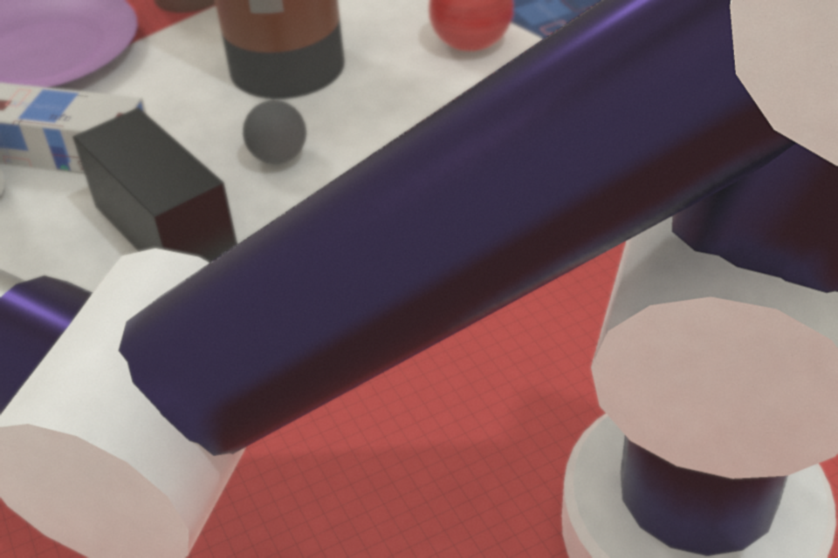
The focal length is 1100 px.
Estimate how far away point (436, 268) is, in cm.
35.9
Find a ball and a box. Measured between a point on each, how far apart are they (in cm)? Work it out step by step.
Ball: at (274, 132), depth ~ 71.9 cm
Box: at (154, 187), depth ~ 64.3 cm
Offset across the image ~ 7.3 cm
Depth offset = 71.9 - 64.3 = 7.6 cm
Straight-line distance = sqrt(offset across the image**2 + depth offset**2) = sqrt(7.3**2 + 7.6**2) = 10.5 cm
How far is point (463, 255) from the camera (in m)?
0.35
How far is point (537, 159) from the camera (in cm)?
33.3
